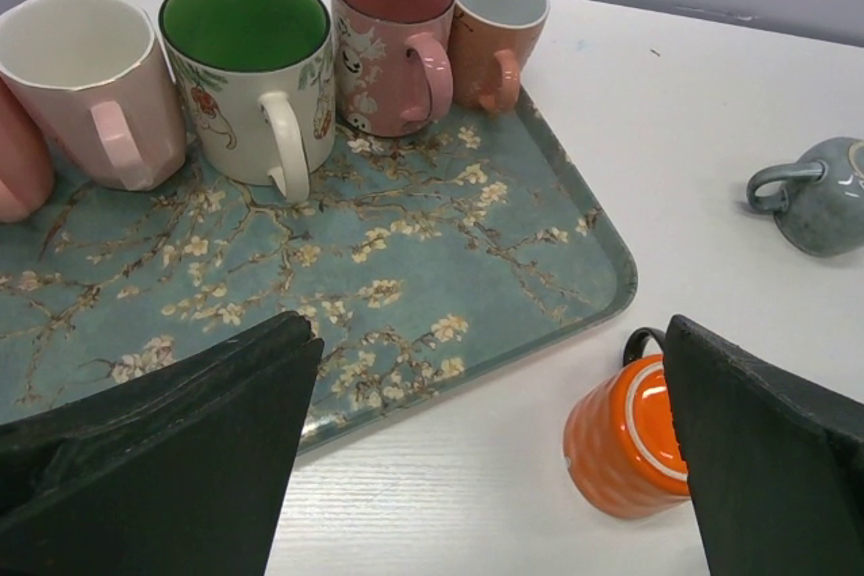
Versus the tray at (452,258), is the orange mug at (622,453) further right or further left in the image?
right
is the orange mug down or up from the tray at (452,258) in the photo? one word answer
down
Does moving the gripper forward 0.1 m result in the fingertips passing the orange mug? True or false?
True
